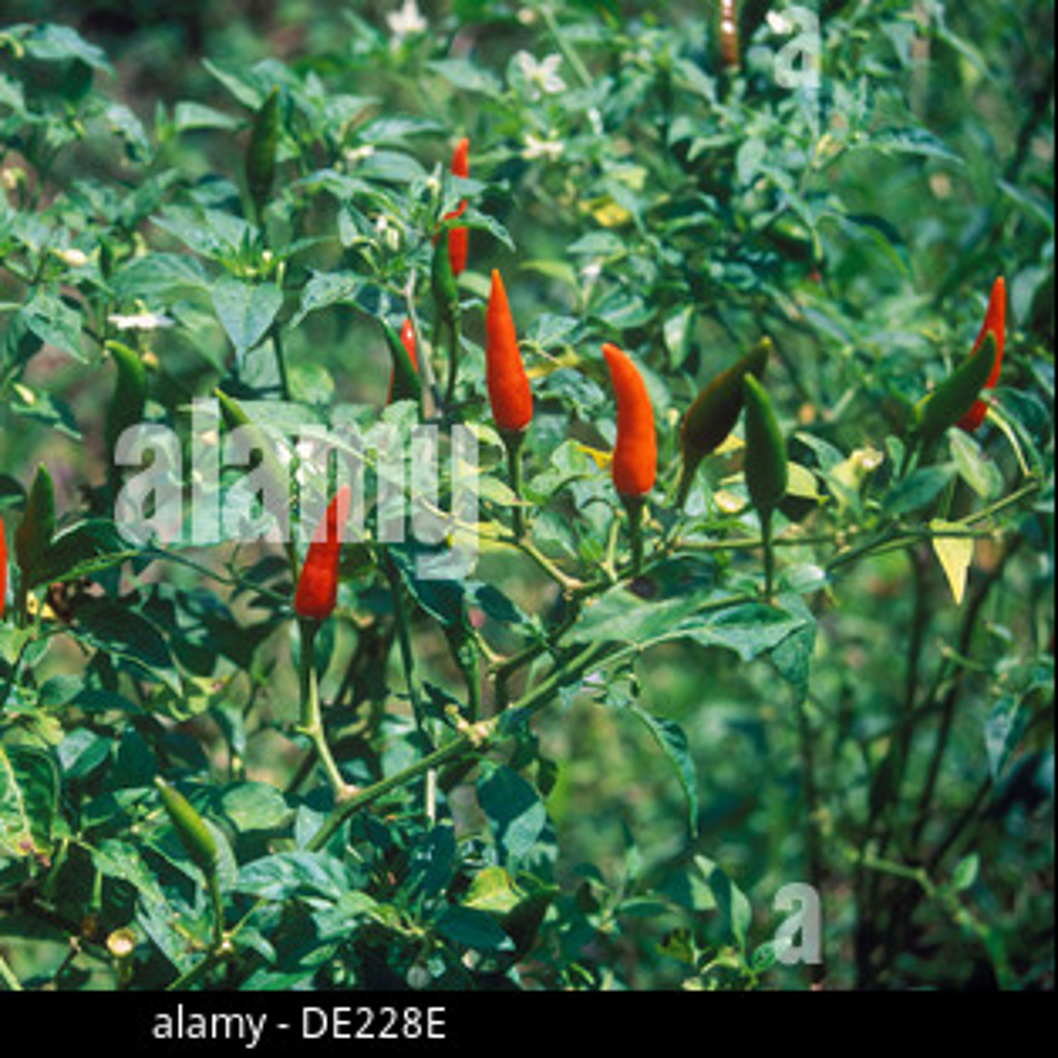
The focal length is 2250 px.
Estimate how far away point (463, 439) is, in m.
0.497
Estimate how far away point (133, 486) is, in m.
0.529
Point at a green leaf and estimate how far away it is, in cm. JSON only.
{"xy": [675, 759], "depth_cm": 46.6}
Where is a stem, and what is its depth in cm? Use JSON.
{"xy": [315, 705], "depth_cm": 50.5}
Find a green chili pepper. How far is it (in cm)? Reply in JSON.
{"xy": [763, 466], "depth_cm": 44.1}
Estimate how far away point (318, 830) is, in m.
0.501
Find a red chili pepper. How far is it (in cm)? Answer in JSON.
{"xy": [503, 365], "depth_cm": 46.5}
